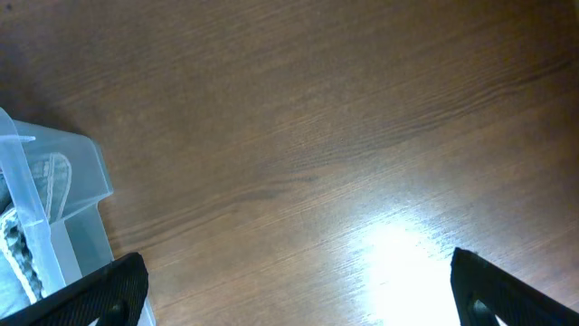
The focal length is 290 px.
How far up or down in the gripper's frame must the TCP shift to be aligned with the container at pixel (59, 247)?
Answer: 64 mm down.
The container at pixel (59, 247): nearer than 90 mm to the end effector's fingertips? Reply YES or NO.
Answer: NO.
